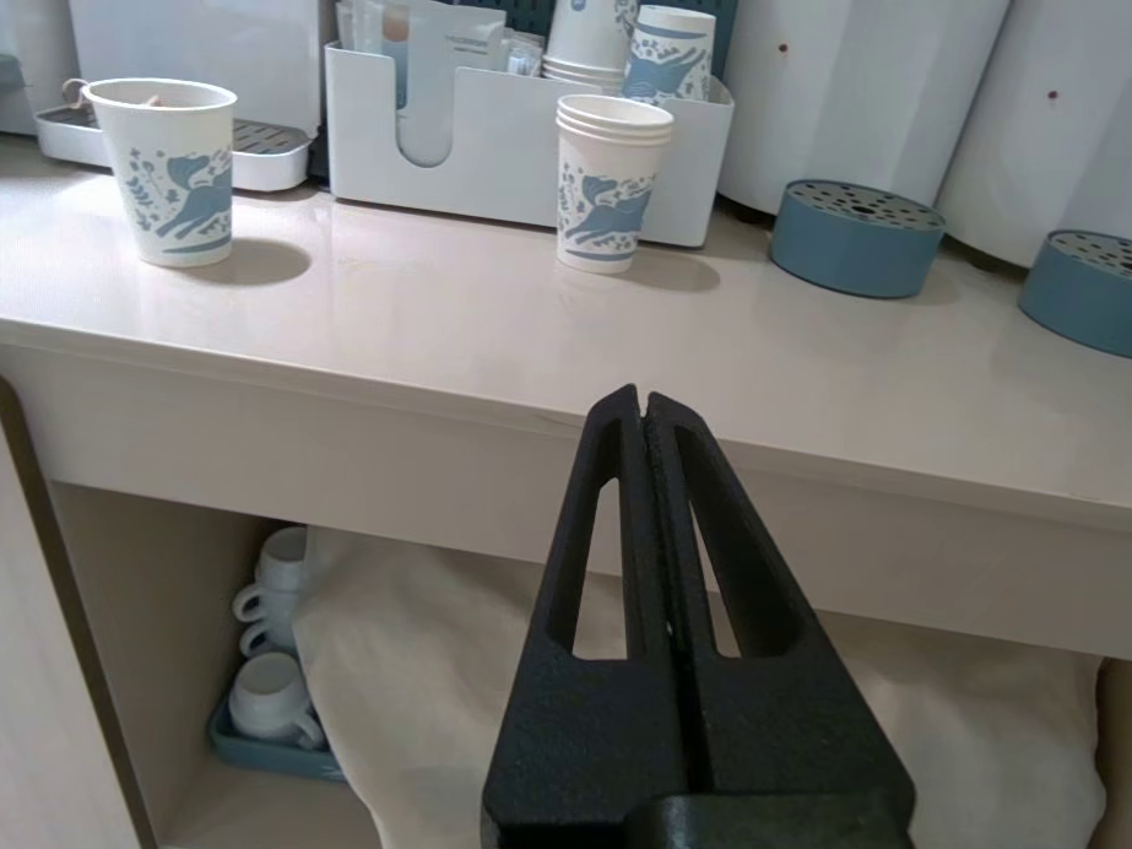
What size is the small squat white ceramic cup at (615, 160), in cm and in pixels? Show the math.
True span ≈ 11.0 cm
Endpoints: (615, 98), (615, 272)
Span in the image = 272 − 98 = 174 px
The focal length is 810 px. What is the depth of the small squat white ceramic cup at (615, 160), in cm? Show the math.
Distance from the camera = focal length × true span ÷ span in the image = 810 × 11.0 ÷ 174 = 51.2 cm
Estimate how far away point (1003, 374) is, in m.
0.49
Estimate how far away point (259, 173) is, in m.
0.57
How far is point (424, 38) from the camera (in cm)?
52.6
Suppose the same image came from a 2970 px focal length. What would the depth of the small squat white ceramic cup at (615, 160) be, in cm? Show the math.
Distance from the camera = focal length × true span ÷ span in the image = 2970 × 11.0 ÷ 174 = 187.8 cm
